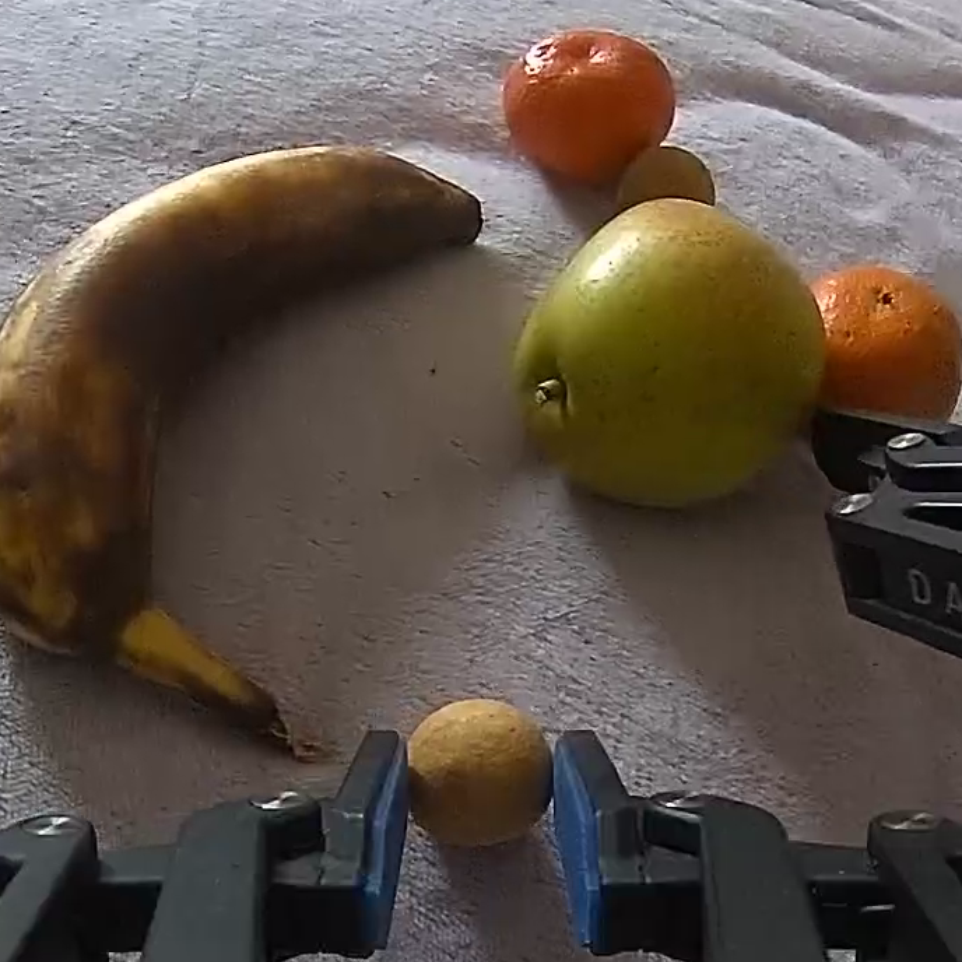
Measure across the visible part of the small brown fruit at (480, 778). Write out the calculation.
True size ≈ 2.2 cm
Edge pixels: (480, 699), (480, 846)
Size in pixels = 846 − 699 = 147 px
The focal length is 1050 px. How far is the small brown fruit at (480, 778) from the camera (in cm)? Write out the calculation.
Depth = focal length × true size ÷ size in pixels = 1050 × 2.2 ÷ 147 = 15.7 cm
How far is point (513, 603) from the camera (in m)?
0.202
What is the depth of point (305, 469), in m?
0.211
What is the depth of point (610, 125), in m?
0.266
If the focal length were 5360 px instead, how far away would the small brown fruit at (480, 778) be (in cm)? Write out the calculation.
Depth = focal length × true size ÷ size in pixels = 5360 × 2.2 ÷ 147 = 80.2 cm
